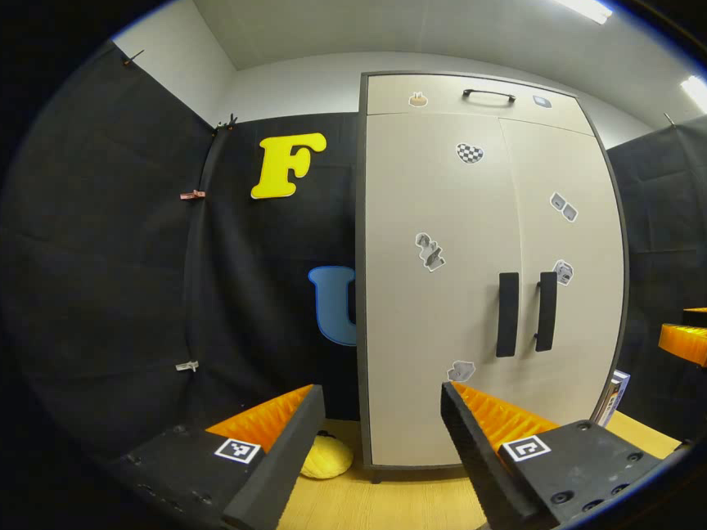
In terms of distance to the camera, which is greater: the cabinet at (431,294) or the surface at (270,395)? the surface at (270,395)
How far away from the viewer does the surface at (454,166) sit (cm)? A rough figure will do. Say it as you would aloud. forty-one centimetres
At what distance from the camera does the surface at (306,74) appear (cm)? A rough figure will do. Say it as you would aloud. one hundred six centimetres
